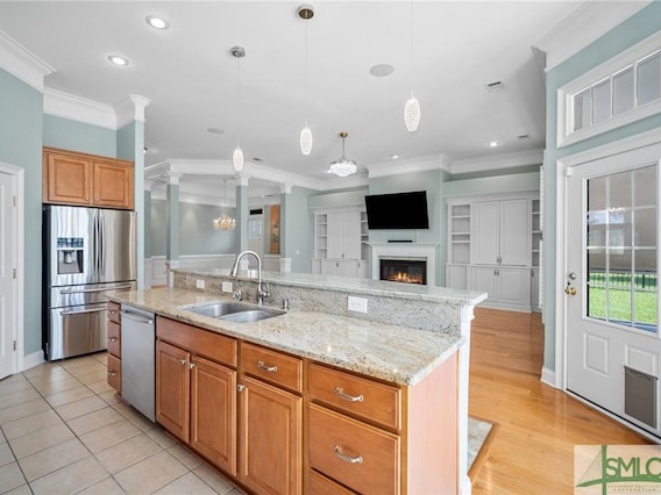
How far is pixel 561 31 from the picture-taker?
9.37ft

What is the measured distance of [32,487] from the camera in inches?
67.3

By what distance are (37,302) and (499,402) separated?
186 inches

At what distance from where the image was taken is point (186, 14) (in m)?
2.58

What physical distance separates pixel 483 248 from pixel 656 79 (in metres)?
4.72

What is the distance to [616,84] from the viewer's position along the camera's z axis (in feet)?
8.60

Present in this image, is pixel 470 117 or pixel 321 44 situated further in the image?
pixel 470 117

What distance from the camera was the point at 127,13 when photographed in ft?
8.39

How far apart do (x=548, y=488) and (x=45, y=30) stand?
16.3ft

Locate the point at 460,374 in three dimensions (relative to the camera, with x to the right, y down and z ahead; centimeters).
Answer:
(62, 61, 157)

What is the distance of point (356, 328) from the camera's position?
1739 mm

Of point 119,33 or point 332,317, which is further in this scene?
point 119,33

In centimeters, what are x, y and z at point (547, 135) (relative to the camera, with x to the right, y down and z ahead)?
(212, -110, 323)

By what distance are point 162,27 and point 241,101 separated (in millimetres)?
1524

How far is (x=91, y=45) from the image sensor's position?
9.74ft

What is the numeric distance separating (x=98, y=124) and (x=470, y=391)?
539 cm

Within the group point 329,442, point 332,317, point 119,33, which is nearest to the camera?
point 329,442

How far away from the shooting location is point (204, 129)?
17.0ft

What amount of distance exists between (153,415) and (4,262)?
7.62 ft

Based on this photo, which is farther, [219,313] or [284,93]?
[284,93]

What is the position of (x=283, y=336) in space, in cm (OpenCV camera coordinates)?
(-23, 44, 158)

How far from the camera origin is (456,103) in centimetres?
427

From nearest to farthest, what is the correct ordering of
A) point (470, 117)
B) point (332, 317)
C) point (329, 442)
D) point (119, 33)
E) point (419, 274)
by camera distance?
point (329, 442) < point (332, 317) < point (119, 33) < point (470, 117) < point (419, 274)
